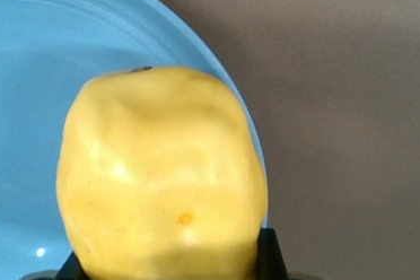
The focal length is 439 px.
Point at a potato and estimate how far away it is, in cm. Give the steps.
Position in the image: (160, 191)
Opposite edges: (69, 238), (265, 178)
Span in pixels = √((265 − 69)² + (238 − 178)²) = 205 px
Actual span ≈ 6.1 cm
Distance = focal length × actual span / span in pixels = 439 × 6.1 / 205 = 13.1 cm
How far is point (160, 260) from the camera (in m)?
0.12
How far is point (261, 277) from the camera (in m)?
0.13
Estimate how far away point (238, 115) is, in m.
0.13
